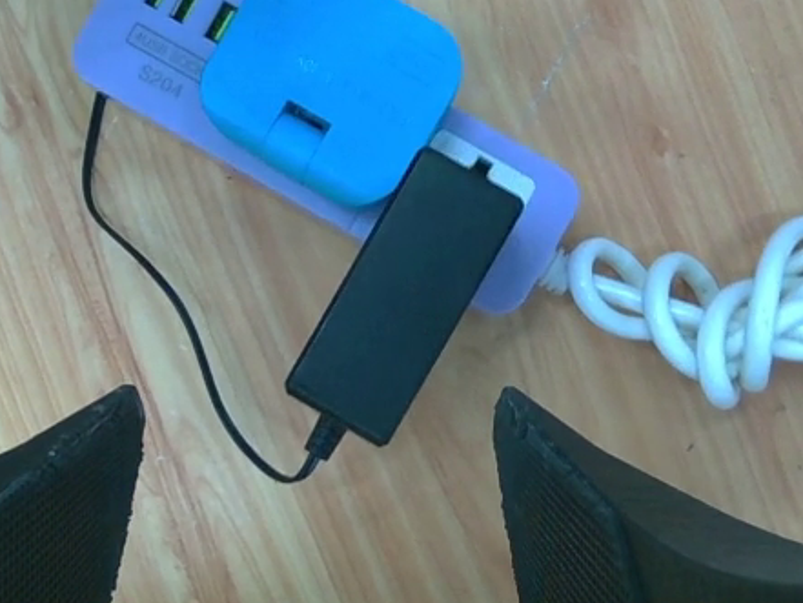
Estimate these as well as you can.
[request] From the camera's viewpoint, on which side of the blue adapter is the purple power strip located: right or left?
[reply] left
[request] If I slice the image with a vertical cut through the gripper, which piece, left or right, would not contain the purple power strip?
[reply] right
